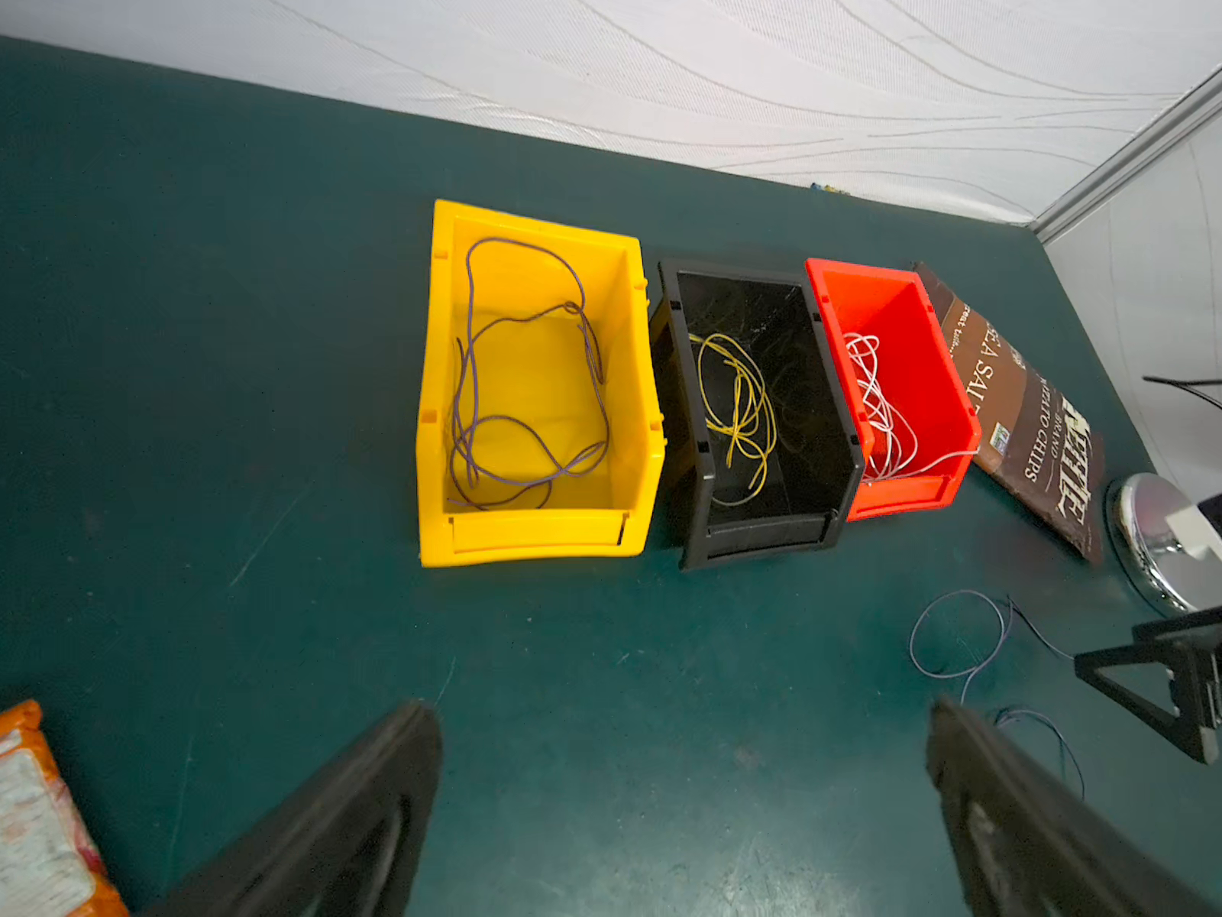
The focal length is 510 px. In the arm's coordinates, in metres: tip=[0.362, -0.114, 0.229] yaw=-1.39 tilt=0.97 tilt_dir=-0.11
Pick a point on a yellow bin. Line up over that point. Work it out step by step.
Yellow bin: at (535, 387)
Going straight down, the gripper lands at: (527, 713)
Gap right in the image ≈ -0.018 m
Gap up in the image ≈ 0.185 m
Image right, in the arm's axes = (cos(yaw), sin(yaw)) = (cos(-1.39), sin(-1.39)) = (0.180, -0.984)
Image up, in the arm's axes = (-sin(yaw), cos(yaw)) = (0.984, 0.180)
Move = gap right * image right + gap up * image up = -0.018 * (0.180, -0.984) + 0.185 * (0.984, 0.180) = (0.179, 0.051) m
New position = tip + move = (0.362, -0.114) + (0.179, 0.051) = (0.541, -0.063) m
Distance to move = sqrt(0.179^2 + 0.051^2) = 0.186 m
Lined up before moving (within 0.02 m)? 0.186 >= 0.02, so no
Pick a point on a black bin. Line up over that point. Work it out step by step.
Black bin: at (759, 307)
Going straight down, the gripper lands at: (527, 713)
Gap right in the image ≈ 0.132 m
Gap up in the image ≈ 0.257 m
Image right, in the arm's axes = (cos(yaw), sin(yaw)) = (cos(-1.39), sin(-1.39)) = (0.180, -0.984)
Image up, in the arm's axes = (-sin(yaw), cos(yaw)) = (0.984, 0.180)
Move = gap right * image right + gap up * image up = 0.132 * (0.180, -0.984) + 0.257 * (0.984, 0.180) = (0.277, -0.084) m
New position = tip + move = (0.362, -0.114) + (0.277, -0.084) = (0.639, -0.198) m
Distance to move = sqrt(0.277^2 + (-0.084)^2) = 0.289 m
Lined up before moving (within 0.02 m)? 0.289 >= 0.02, so no
